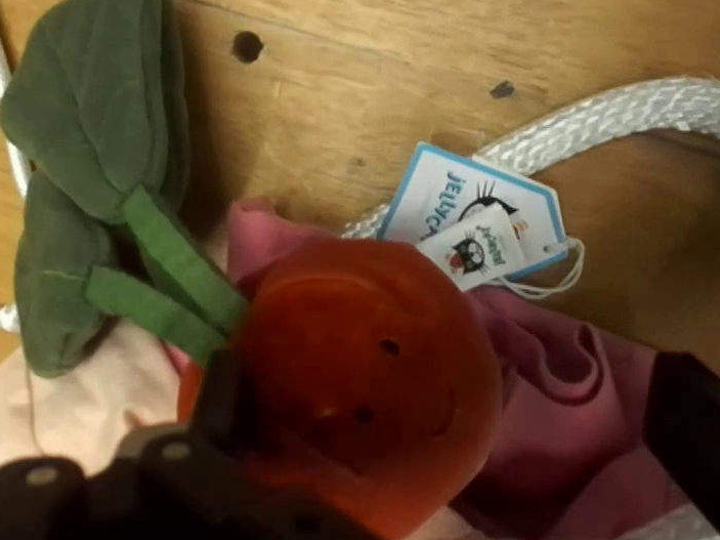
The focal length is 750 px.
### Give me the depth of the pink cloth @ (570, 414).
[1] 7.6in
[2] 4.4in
[1]

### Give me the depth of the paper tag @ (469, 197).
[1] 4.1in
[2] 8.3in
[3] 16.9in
[2]

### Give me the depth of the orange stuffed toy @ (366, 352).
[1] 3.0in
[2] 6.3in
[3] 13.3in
[2]

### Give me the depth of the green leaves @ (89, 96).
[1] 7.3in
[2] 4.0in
[1]

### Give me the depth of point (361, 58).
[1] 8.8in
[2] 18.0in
[1]

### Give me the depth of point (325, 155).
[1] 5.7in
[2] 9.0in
[2]

